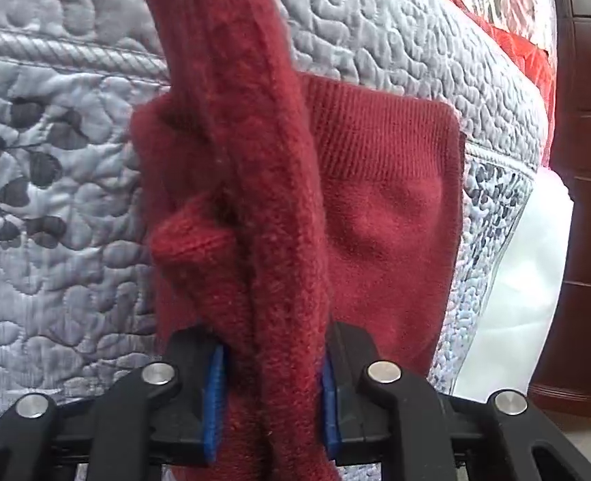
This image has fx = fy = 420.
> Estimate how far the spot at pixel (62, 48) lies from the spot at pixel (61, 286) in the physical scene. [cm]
13.7 centimeters.
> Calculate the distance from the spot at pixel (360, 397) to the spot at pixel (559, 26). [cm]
153.2 centimeters.
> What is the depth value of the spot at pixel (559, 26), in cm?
107.7 centimeters.
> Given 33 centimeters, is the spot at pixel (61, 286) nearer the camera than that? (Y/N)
Y.
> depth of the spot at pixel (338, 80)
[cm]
27.1 centimeters.
